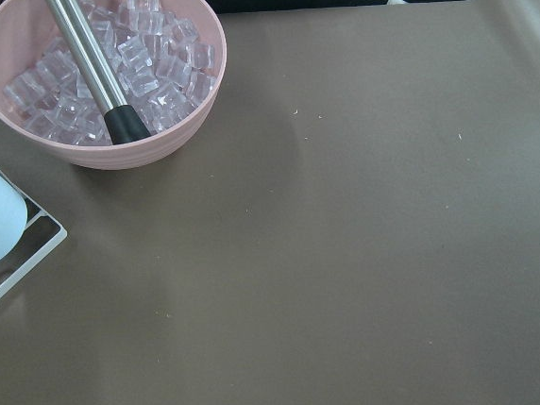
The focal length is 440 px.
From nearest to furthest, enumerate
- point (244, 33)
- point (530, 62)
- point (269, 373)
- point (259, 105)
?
point (269, 373), point (259, 105), point (244, 33), point (530, 62)

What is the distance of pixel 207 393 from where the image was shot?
348 millimetres

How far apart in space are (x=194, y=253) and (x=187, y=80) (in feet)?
0.507

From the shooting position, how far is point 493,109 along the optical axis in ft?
1.657

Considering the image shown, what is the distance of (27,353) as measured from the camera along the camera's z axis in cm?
34.5

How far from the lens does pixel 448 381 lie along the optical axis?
0.374m

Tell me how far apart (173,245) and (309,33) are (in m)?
0.303

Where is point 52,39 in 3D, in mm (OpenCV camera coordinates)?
(-202, -152, 405)

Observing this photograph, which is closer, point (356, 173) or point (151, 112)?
point (151, 112)

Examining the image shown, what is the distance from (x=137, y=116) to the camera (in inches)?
13.83

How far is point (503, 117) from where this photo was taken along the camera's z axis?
50.2 centimetres

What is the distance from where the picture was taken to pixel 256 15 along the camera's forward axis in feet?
1.718

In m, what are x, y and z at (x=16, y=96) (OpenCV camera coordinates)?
(-0.215, -0.090, 0.370)

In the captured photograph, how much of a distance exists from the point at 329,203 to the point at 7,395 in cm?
31.2

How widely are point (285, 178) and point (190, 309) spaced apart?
0.155m

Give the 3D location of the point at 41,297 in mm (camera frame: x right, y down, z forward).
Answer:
(-190, 79, 364)

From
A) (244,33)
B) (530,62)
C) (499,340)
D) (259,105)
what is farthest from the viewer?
(530,62)

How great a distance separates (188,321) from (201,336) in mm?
17

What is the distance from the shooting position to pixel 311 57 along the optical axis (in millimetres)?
507

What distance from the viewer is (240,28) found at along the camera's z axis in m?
0.513

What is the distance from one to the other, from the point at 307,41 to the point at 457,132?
0.201m

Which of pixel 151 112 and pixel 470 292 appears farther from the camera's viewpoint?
pixel 470 292
